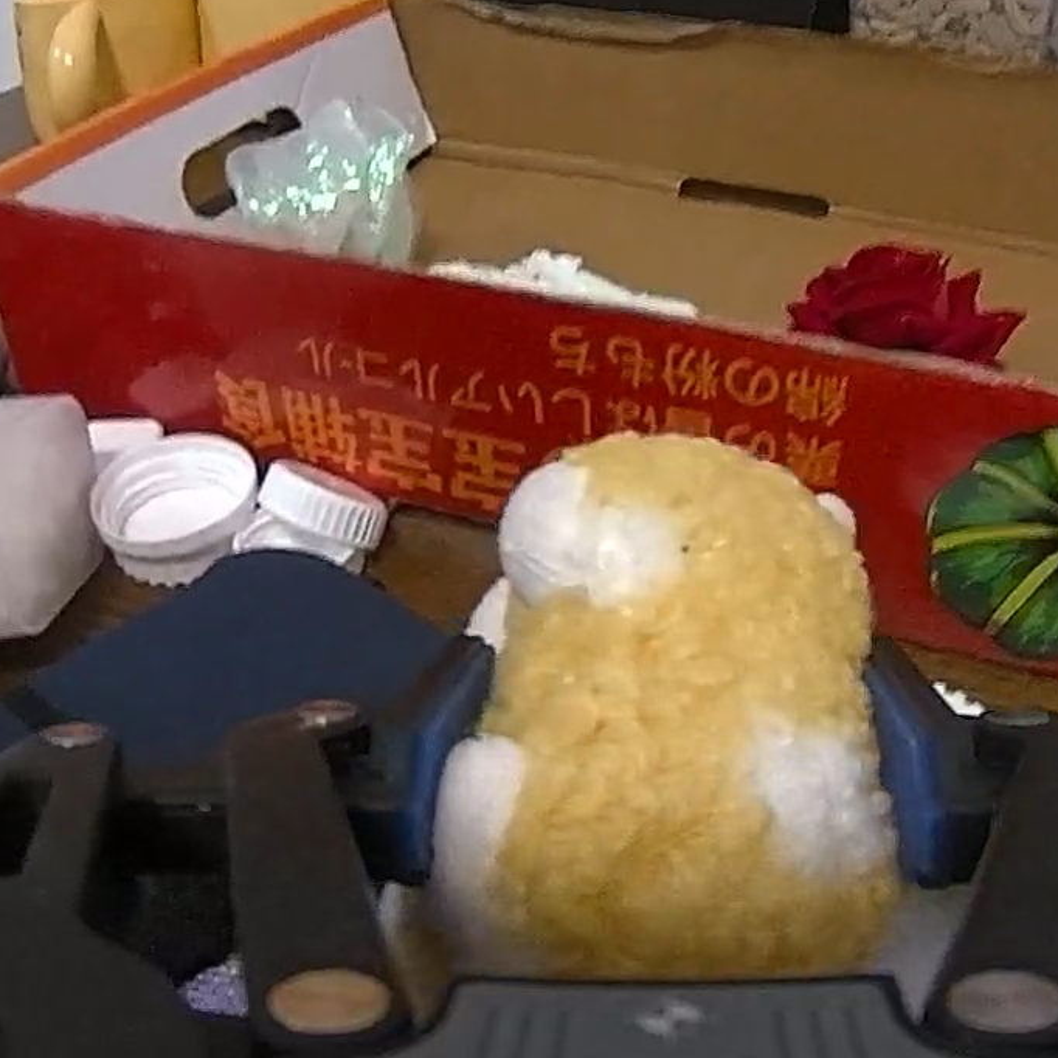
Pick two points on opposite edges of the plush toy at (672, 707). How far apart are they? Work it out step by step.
Physical size ≈ 3.7 cm
Edge pixels: (488, 705), (867, 710)
Apparent size = sqrt((867 - 488)^2 + (710 - 705)^2) = 379 px
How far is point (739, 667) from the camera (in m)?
0.11
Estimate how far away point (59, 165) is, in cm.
29.6
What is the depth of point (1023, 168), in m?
0.40
